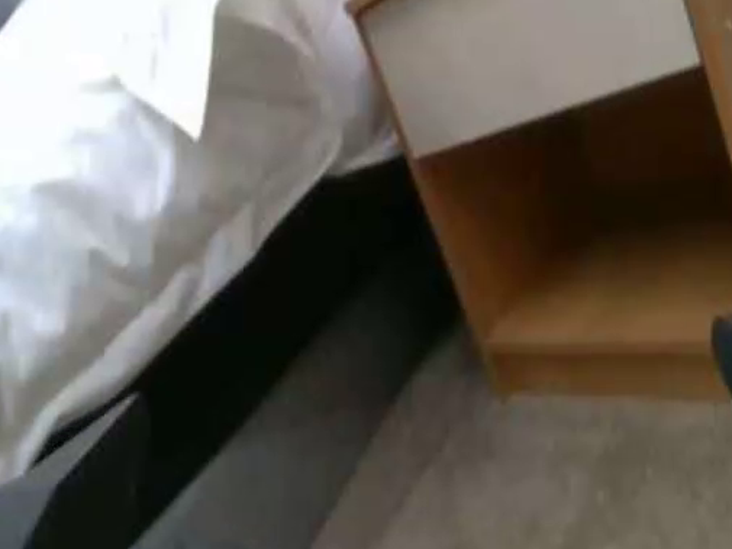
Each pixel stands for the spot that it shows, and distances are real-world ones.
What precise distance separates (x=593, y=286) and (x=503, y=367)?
5.40 inches

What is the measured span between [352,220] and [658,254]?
0.372 metres

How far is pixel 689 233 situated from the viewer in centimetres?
82.0

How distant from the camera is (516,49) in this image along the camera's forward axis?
67.5 centimetres

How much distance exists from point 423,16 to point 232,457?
42.2 cm

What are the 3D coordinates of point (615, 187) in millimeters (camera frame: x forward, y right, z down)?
(996, 353, -93)

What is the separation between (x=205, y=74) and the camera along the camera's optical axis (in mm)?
610

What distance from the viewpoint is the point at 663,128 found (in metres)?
0.912

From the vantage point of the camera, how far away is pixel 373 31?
798mm

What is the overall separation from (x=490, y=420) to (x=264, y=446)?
0.931 feet

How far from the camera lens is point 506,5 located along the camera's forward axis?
0.659 metres

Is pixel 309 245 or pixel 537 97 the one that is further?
pixel 309 245

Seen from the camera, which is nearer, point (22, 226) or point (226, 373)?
point (22, 226)

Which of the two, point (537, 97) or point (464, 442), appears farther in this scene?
point (464, 442)

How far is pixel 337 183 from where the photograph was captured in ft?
2.891

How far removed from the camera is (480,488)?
818mm

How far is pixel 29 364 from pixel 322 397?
407 mm

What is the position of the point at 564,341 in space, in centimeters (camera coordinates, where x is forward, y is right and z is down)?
(82.3, 23.1, 5.8)

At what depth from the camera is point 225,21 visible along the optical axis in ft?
2.064

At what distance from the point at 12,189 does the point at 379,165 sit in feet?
1.453

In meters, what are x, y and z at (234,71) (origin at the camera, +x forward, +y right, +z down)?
(0.694, -0.128, -0.149)
